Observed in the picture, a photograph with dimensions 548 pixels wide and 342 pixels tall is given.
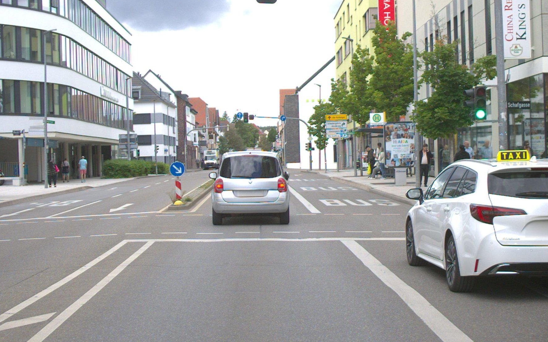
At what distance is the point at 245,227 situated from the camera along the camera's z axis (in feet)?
71.2

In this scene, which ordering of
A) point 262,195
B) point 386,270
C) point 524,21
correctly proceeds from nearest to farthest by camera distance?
point 386,270, point 262,195, point 524,21

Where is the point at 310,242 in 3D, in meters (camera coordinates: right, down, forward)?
(0.63, 1.23, 18.46)

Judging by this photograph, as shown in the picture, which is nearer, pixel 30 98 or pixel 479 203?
pixel 479 203

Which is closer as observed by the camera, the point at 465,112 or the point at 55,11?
the point at 465,112

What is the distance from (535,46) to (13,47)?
46990 millimetres

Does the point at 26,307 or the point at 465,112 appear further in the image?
the point at 465,112

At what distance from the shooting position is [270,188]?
2180cm

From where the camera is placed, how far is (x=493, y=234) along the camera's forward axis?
10.7 metres

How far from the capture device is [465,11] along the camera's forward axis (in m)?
44.6

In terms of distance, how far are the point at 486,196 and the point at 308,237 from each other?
28.0 feet

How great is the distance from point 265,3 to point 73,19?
183ft

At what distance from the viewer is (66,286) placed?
1214 centimetres

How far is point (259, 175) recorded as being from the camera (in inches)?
860

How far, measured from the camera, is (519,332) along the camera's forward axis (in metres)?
9.11

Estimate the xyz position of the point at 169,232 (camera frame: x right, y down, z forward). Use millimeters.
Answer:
(-2044, 1199, 20787)

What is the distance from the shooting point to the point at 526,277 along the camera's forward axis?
420 inches

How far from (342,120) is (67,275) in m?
66.5

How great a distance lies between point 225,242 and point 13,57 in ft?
184

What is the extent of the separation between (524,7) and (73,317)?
24.8 m

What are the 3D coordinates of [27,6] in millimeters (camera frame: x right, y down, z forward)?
(-16807, -11147, 72480)

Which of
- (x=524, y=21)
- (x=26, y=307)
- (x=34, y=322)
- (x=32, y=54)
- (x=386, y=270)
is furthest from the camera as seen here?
(x=32, y=54)

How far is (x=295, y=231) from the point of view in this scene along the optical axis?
2080 centimetres
